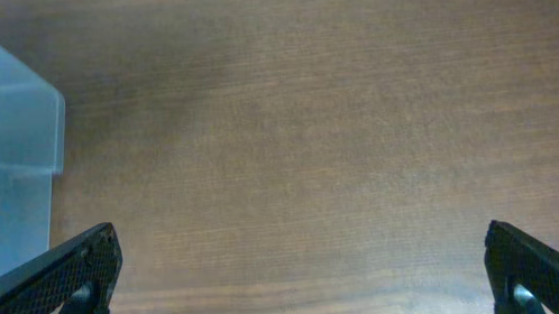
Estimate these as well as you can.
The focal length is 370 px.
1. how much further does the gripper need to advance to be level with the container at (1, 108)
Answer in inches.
7.2in
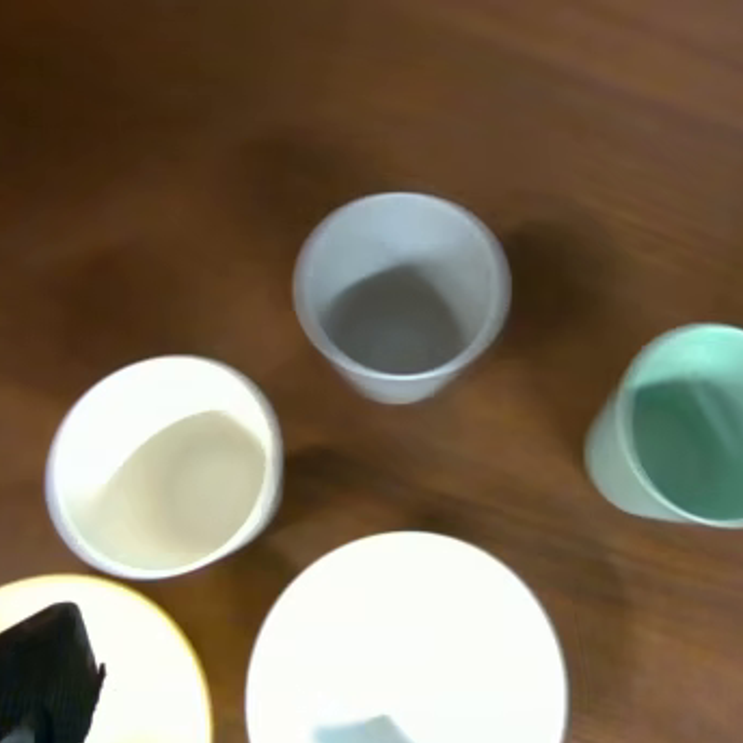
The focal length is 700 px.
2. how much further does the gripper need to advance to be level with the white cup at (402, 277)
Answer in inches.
9.8in
